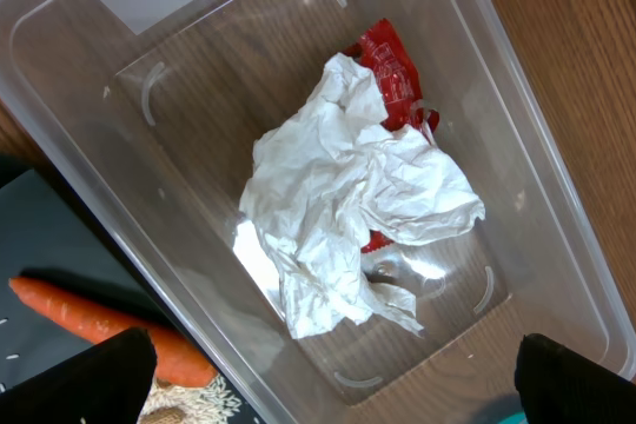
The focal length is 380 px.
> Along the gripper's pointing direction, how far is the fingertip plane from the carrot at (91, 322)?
About 10.5cm along the axis.
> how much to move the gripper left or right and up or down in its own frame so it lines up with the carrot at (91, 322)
Go 14.8cm left and 8.7cm down.
